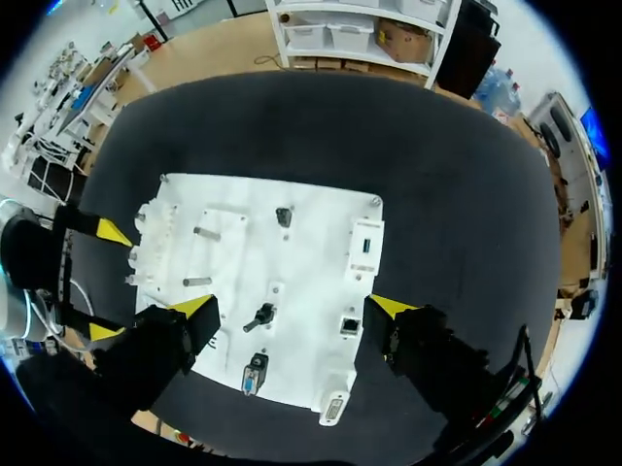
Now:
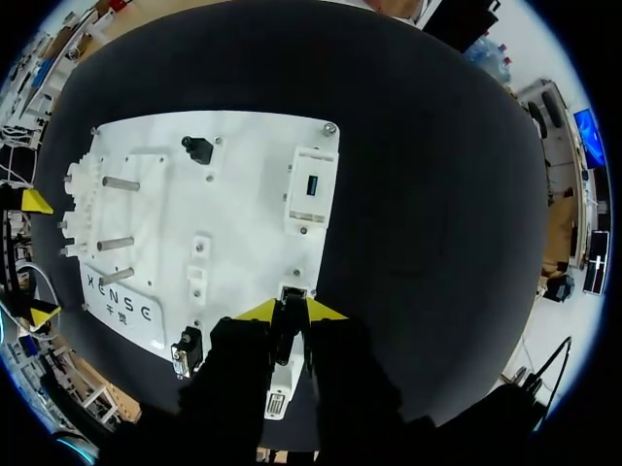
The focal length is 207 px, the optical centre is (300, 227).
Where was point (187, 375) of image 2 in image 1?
[253, 392]
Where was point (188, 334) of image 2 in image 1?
[258, 358]
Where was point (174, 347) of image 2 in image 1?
[247, 367]
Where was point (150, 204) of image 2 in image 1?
[229, 252]
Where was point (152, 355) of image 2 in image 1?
[209, 381]
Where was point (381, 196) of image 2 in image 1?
[413, 250]
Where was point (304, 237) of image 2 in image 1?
[359, 282]
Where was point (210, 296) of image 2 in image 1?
[279, 328]
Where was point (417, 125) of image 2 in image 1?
[438, 189]
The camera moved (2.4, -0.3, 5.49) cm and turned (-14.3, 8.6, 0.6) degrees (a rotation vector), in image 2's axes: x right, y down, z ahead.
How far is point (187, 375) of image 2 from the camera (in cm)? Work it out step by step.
Match in image 1: (253, 392)
Lens distortion: too large to triangulate
Depth ~ 11.1 cm
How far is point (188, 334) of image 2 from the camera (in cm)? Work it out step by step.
Match in image 1: (258, 358)
Lens distortion: too large to triangulate
Depth ~ 13.4 cm
